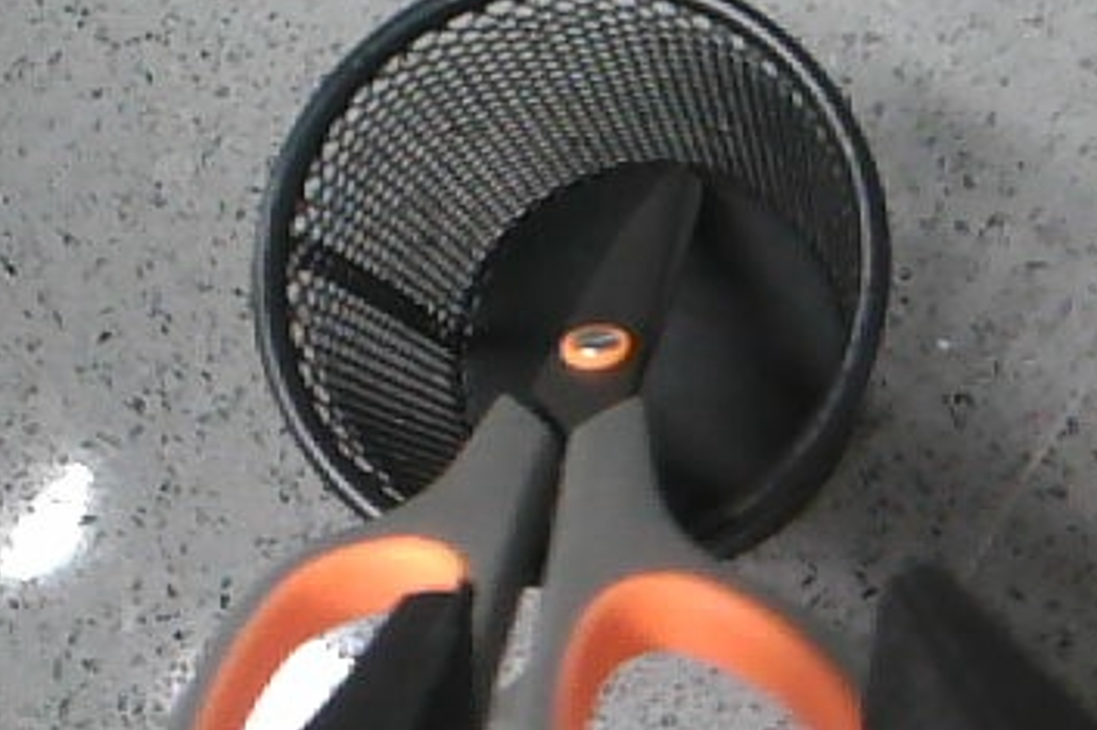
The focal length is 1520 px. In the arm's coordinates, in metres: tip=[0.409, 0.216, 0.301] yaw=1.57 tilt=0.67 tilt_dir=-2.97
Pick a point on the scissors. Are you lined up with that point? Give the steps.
Scissors: pixel (548, 498)
Going straight down, the gripper lands at: (706, 695)
Error right in the picture ≈ -0.017 m
Error up in the picture ≈ 0.020 m
Picture right, in the arm's axes = (cos(yaw), sin(yaw)) = (cos(1.57), sin(1.57)) = (0.001, 1.000)
Picture up, in the arm's axes = (-sin(yaw), cos(yaw)) = (-1.000, 0.001)
Move = error right * picture right + error up * picture up = -0.017 * (0.001, 1.000) + 0.020 * (-1.000, 0.001) = (-0.020, -0.017) m
Goal = tip + move = (0.409, 0.216) + (-0.020, -0.017) = (0.389, 0.199) m
Distance to move = sqrt((-0.020)^2 + (-0.017)^2) = 0.026 m
Lined up (within 0.02 m)? 0.026 >= 0.02, so no
